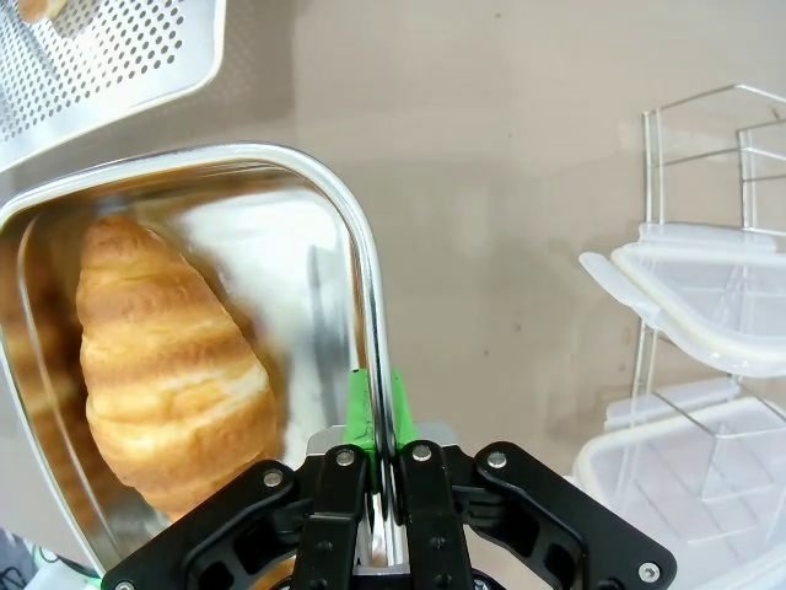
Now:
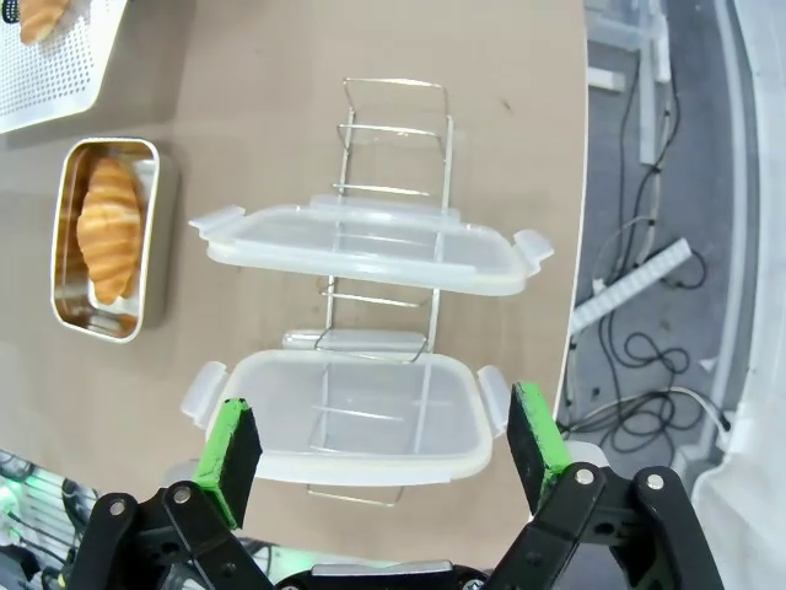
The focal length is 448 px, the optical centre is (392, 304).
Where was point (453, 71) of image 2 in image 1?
[733, 75]
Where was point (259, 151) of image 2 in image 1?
[540, 162]
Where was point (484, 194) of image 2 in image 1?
[774, 217]
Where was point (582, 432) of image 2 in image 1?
hidden
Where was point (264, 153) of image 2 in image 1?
[547, 164]
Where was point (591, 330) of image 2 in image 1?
hidden
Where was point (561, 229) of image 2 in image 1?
out of view
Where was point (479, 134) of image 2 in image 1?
[765, 150]
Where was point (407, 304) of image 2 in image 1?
hidden
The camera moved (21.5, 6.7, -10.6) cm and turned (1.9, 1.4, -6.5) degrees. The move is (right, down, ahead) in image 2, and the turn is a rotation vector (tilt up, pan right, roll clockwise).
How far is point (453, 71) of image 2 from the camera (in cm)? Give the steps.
Match in image 1: (733, 75)
Lens distortion: too large to triangulate
Estimated depth ≈ 35.0 cm
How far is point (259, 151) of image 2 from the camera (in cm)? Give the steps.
Match in image 1: (540, 162)
Lens distortion: too large to triangulate
Estimated depth ≈ 37.5 cm
